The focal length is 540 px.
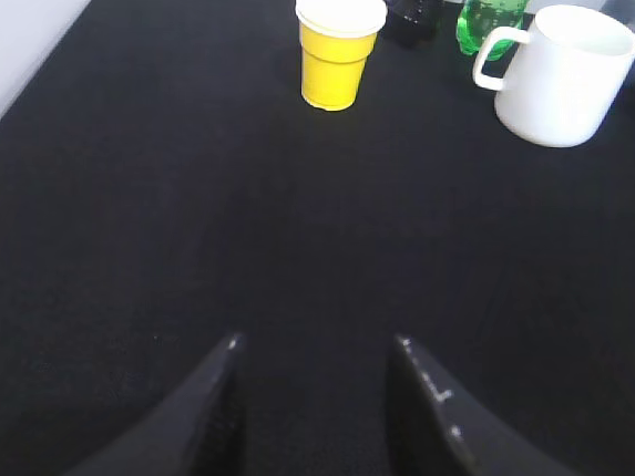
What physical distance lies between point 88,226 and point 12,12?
0.755 feet

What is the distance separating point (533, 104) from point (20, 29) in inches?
17.02

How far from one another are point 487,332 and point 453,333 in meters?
0.021

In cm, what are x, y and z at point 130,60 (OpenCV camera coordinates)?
(-16.6, -15.8, 48.0)

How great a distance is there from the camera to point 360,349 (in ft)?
1.037

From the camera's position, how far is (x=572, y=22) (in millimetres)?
450

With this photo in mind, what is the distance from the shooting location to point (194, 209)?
1.222 ft

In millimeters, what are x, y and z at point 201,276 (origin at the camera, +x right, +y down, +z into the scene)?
(-72, 24, 337)

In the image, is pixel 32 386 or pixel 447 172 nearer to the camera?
pixel 32 386

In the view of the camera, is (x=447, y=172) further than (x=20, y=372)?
Yes

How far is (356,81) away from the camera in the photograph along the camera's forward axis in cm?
45.7

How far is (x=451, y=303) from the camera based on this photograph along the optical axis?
1.134 ft

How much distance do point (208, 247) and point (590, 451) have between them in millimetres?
245

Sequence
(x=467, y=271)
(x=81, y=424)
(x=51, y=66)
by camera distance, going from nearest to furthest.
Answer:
(x=81, y=424) → (x=467, y=271) → (x=51, y=66)

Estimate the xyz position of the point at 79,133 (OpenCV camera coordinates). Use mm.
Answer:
(-180, -79, 410)

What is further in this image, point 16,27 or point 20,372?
point 16,27

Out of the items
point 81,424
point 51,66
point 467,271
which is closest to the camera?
point 81,424

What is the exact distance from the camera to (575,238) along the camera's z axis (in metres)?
0.397

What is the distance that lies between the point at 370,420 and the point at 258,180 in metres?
0.190

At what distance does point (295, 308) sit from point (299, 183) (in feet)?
0.363

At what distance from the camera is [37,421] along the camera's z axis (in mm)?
268

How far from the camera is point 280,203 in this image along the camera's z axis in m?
0.386

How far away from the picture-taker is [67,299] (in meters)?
0.315
